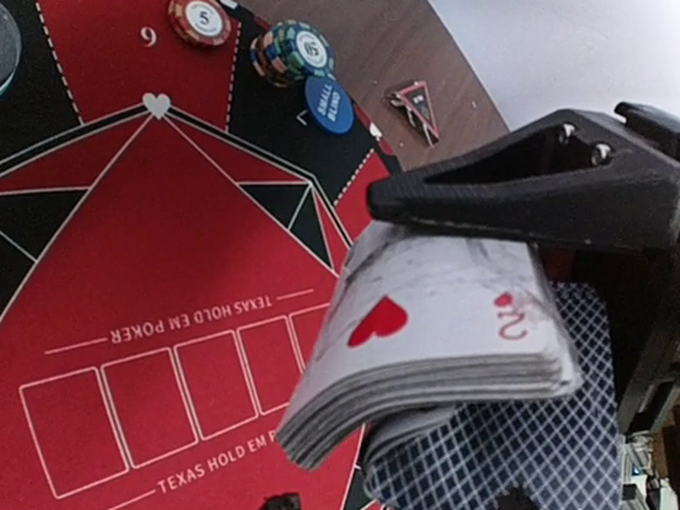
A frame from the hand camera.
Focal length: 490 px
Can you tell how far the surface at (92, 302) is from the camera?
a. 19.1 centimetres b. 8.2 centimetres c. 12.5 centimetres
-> a
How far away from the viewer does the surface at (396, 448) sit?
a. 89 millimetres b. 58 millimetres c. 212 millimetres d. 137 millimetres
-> a
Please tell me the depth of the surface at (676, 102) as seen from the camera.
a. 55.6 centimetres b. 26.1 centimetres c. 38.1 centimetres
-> a
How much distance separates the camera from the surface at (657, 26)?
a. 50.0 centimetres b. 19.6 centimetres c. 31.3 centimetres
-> a
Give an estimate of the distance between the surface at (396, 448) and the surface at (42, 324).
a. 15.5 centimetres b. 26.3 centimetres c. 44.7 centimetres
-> a
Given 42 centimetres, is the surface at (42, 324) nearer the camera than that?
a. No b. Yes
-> b
